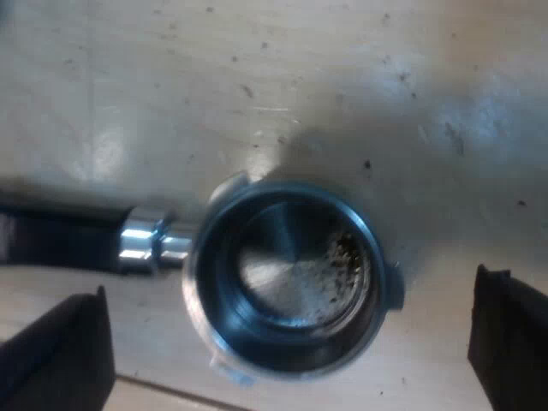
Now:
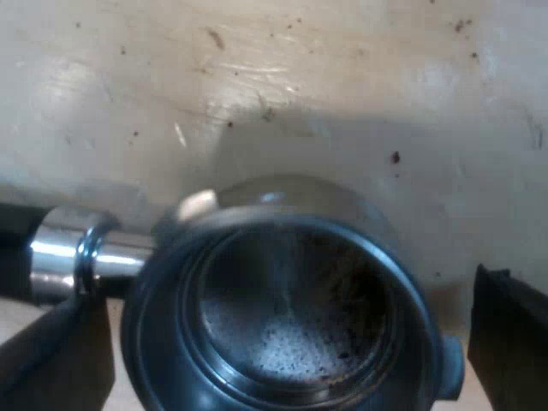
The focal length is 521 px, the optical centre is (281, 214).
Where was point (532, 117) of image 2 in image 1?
[453, 134]
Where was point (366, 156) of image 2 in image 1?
[348, 164]
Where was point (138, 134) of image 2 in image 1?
[194, 156]
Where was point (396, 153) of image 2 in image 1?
[367, 161]
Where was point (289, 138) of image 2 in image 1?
[296, 154]
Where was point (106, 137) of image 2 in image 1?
[172, 159]
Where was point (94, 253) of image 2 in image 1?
[165, 234]
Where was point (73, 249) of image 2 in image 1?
[148, 233]
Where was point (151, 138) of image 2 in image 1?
[202, 158]
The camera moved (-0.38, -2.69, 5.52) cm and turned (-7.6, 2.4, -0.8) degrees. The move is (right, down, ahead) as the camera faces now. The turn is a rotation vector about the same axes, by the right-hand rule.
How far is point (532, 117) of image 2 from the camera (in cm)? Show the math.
In image 1: (453, 134)
Lens distortion: small
Without the rotation = (453, 134) rotated by (7.6, -2.4, 0.8) degrees = (435, 65)
Disparity in x = 435 - 532 = -97 px
Pixels from centre = 435 - 281 = 154 px
Depth = (focal length × move right - pixels from centre × move ahead) / disparity = (521 × (-0.38) - 154 × 5.52) / (-97) = (-197.98 - 850.08) / (-97) = -1048.06 / (-97) = 10.8 cm
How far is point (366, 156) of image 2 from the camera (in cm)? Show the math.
In image 1: (348, 164)
Lens distortion: small
Without the rotation = (348, 164) rotated by (7.6, -2.4, 0.8) degrees = (328, 94)
Disparity in y = 94 - 156 = -62 px
Pixels from centre = 94 - 214 = -120 px
Depth = (focal length × move down - pixels from centre × move ahead) / disparity = (521 × (-2.69) - (-120) × 5.52) / (-62) = (-1401.49 - (-662.4)) / (-62) = -739.09 / (-62) = 11.9 cm
